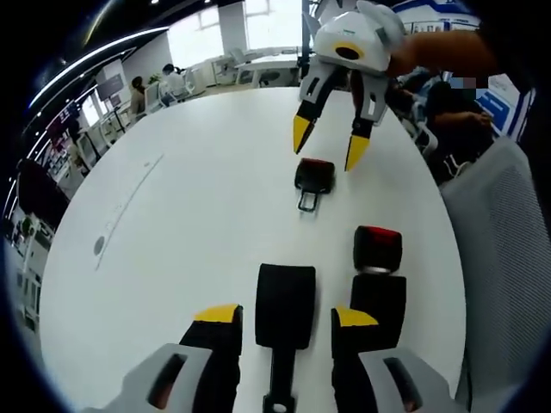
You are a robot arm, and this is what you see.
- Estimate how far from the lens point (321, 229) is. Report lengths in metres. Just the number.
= 0.208
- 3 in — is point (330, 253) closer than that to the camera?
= no
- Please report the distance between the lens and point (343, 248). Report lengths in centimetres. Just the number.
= 19.3
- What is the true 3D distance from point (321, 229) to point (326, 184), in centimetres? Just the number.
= 6.0
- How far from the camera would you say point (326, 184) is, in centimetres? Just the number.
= 22.6
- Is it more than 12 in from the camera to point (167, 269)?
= no
